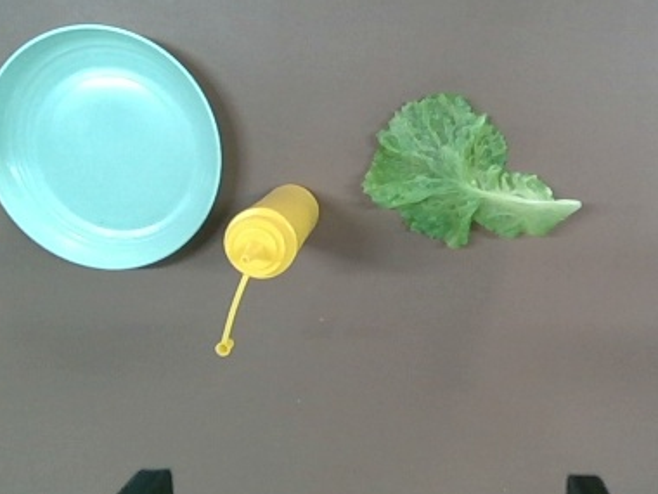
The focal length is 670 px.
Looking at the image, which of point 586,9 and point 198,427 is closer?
point 586,9

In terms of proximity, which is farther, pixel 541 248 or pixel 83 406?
pixel 83 406

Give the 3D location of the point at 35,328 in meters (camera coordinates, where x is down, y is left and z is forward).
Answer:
(0.074, 0.265, 0.650)

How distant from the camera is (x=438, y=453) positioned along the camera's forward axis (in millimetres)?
620

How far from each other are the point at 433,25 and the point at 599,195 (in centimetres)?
19.8

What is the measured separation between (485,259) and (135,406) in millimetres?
353

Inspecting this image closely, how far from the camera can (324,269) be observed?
596mm

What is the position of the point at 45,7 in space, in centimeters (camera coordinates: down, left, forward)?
(-19.6, 22.9, 58.1)

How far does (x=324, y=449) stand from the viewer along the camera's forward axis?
636 mm

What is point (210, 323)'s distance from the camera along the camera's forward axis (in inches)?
24.54

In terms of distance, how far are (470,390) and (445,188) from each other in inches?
7.55

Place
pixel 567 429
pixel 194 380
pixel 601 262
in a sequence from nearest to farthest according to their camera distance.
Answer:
pixel 601 262, pixel 567 429, pixel 194 380

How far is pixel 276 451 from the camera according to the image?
643mm

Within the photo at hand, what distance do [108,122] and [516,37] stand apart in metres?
0.346

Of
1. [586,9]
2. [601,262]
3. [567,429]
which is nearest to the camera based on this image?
[586,9]

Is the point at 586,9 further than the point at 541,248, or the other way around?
the point at 541,248

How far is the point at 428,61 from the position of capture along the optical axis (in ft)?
1.780

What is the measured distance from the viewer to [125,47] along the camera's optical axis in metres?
0.562

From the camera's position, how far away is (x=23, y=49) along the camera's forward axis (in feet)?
1.847

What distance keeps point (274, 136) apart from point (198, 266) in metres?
0.135

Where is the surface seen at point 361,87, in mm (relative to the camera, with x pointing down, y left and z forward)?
(-132, -28, 556)

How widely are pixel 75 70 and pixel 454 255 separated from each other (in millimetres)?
350

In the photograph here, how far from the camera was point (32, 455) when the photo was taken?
682mm
